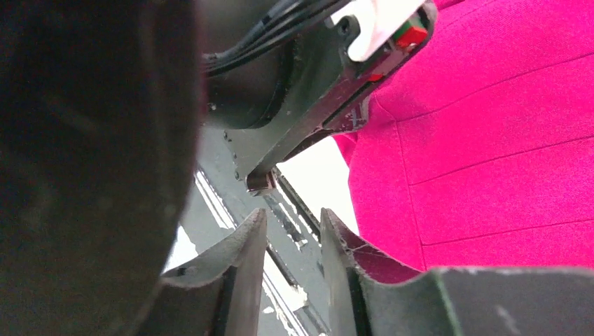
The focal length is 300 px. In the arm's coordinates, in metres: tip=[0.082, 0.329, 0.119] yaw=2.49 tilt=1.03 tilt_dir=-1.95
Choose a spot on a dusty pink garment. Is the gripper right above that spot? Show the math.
Dusty pink garment: pixel (468, 157)
Where the gripper would land: (337, 200)
Error right in the image ~ 0.085 m
Error up in the image ~ 0.027 m
Image right, in the arm's axes = (cos(yaw), sin(yaw)) = (cos(2.49), sin(2.49)) = (-0.795, 0.606)
Image up, in the arm's axes = (-sin(yaw), cos(yaw)) = (-0.606, -0.795)
Move = error right * image right + error up * image up = 0.085 * (-0.795, 0.606) + 0.027 * (-0.606, -0.795) = (-0.084, 0.030) m
Target = tip + move = (0.082, 0.329) + (-0.084, 0.030) = (-0.002, 0.359) m
Length of the move = sqrt((-0.084)**2 + 0.030**2) = 0.089 m
Lined up (within 0.02 m)? 0.089 >= 0.02, so no
